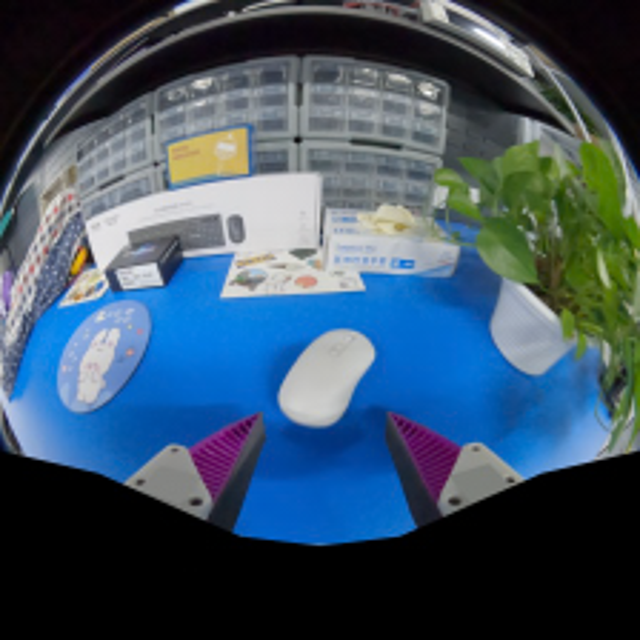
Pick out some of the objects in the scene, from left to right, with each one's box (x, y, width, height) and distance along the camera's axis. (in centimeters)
- small black box: [106, 237, 77, 54], 32.3 cm
- clear plastic drawer cabinet: [157, 140, 140, 51], 36.8 cm
- yellow card: [166, 126, 85, 60], 30.3 cm
- sticker sheet: [220, 249, 146, 48], 38.9 cm
- white computer mouse: [277, 329, 97, 100], 20.7 cm
- clear plastic drawer cabinet: [300, 140, 143, 74], 40.9 cm
- blue and white box: [323, 209, 137, 68], 35.5 cm

